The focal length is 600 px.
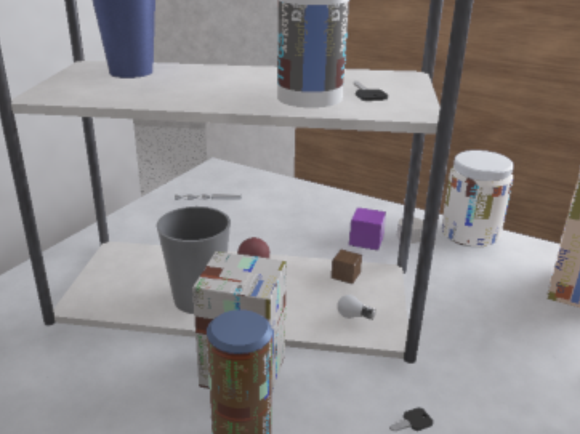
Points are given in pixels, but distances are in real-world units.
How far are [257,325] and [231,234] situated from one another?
1.332 feet

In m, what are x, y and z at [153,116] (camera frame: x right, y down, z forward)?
(-0.128, -0.094, 0.553)

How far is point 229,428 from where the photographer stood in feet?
1.637

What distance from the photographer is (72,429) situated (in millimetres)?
549

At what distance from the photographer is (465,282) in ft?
2.579

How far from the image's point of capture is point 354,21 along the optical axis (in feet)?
4.113

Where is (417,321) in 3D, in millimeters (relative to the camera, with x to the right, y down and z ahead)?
(128, 106, 621)

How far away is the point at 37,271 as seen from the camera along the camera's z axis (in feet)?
2.119

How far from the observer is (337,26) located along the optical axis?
0.536 metres

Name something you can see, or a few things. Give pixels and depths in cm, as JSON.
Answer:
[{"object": "jar", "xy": [476, 197], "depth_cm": 82.4}, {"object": "bottle", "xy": [313, 23], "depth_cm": 52.7}, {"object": "cube", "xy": [346, 266], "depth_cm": 74.8}, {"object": "key", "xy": [414, 420], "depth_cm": 57.3}]

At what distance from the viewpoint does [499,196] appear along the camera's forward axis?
0.824 metres

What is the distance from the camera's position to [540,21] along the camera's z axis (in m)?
1.090
